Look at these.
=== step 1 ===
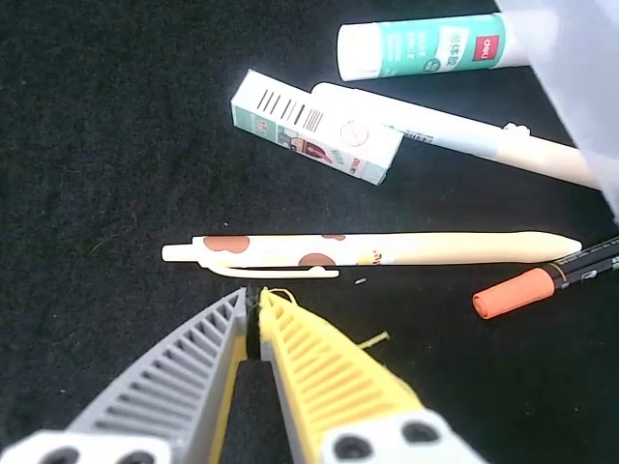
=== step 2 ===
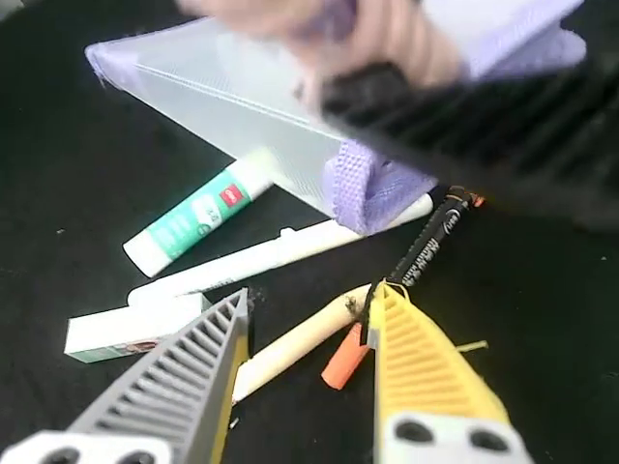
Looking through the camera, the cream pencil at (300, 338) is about 189 mm away.
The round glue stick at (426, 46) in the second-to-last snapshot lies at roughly 174 mm from the camera.
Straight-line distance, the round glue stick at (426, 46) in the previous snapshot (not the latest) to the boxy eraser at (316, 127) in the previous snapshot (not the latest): 57 mm.
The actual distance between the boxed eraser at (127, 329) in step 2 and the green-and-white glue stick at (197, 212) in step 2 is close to 66 mm.
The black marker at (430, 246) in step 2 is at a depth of 202 mm.
